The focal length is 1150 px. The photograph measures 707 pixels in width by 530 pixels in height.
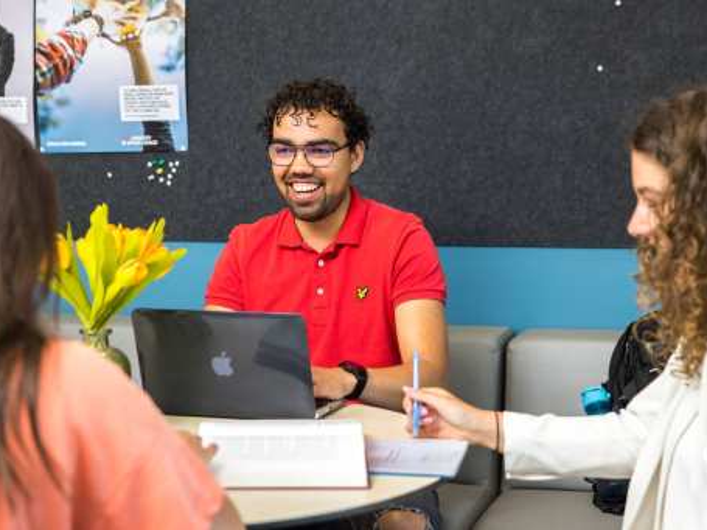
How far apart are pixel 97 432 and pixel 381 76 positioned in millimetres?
2148

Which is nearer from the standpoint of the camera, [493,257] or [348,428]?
[348,428]

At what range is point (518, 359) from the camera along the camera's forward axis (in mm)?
2741

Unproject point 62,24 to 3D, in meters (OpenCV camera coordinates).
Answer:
(-0.84, -0.69, 3.32)

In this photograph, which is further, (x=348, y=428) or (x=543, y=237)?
(x=543, y=237)

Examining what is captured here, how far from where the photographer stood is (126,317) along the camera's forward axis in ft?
10.2

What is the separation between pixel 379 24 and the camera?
3.04 m

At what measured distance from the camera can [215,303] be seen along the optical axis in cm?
260

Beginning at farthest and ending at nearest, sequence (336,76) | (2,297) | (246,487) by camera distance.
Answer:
(336,76) → (246,487) → (2,297)

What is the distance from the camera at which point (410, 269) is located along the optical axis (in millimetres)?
2492

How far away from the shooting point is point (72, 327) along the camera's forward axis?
307 centimetres

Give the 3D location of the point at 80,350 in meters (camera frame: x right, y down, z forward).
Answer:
(-0.24, 0.08, 1.01)

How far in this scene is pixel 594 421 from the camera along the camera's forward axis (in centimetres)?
186

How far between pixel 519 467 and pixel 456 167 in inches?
49.7

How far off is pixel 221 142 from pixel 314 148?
699 millimetres

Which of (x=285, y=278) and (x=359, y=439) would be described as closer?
(x=359, y=439)

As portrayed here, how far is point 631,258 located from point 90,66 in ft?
5.25

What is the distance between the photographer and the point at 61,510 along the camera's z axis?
1009 mm

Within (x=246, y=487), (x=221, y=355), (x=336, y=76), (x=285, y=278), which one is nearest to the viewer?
(x=246, y=487)

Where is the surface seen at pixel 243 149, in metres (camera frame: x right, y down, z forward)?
(-0.30, -0.32, 3.19)

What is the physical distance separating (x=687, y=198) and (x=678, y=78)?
1.40 m

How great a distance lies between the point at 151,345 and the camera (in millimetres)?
2036

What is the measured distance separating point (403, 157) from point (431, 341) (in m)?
0.76
